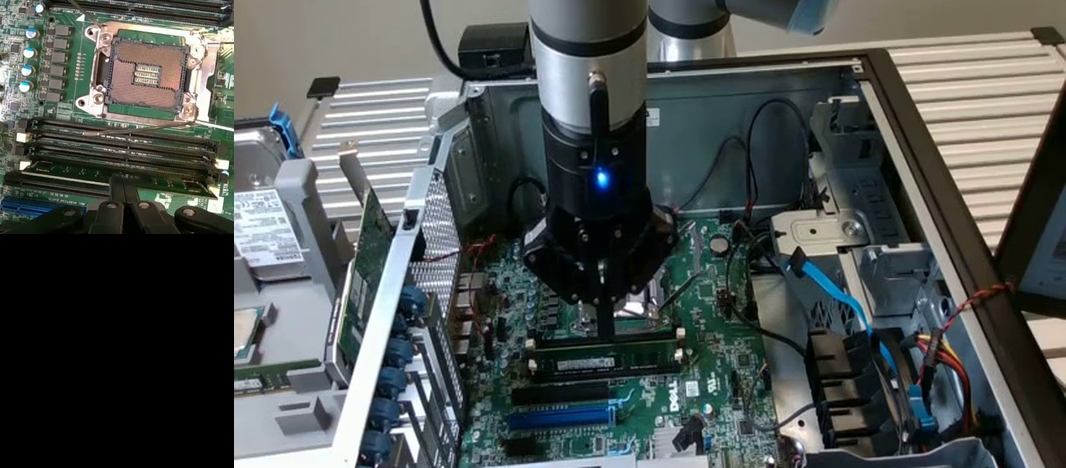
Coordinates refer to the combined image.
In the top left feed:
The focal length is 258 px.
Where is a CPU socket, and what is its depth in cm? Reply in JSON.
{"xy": [146, 73], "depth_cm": 20.1}
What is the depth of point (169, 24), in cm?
20.0
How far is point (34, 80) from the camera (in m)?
0.21
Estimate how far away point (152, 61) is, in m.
0.20
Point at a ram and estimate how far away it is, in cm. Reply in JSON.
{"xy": [182, 181], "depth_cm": 19.6}
